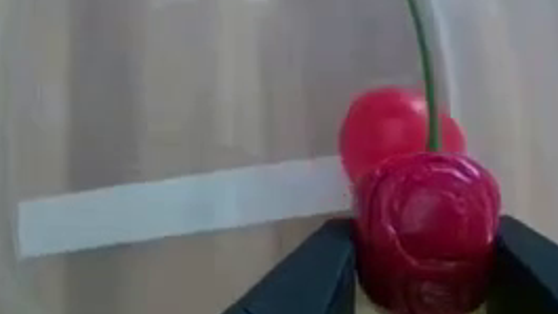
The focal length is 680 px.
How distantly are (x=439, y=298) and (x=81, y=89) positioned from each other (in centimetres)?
10.2

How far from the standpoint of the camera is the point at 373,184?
9.7cm

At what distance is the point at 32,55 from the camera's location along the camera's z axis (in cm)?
16.4

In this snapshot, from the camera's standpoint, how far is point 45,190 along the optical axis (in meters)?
0.156

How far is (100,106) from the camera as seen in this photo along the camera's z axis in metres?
0.160

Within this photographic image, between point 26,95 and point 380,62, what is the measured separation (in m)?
0.081

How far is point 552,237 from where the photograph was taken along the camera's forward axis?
5.77 inches

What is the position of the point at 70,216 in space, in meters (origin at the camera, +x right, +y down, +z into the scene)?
(-0.044, 0.012, 0.154)

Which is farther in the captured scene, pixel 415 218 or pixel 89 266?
pixel 89 266

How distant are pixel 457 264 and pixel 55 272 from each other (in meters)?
0.094

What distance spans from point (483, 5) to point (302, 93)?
0.162 feet

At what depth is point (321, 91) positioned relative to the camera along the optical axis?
159 millimetres

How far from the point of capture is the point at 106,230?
15.3 centimetres

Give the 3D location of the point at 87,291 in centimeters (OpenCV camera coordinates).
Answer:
(-3.9, 2.8, 15.0)

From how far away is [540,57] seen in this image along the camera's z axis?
0.157m

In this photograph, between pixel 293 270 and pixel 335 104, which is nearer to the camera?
pixel 293 270

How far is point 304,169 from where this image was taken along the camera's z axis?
0.153m

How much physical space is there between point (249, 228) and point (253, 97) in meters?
0.030

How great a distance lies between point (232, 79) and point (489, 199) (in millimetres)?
82

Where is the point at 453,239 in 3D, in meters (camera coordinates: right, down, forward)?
(0.024, 0.011, 0.091)
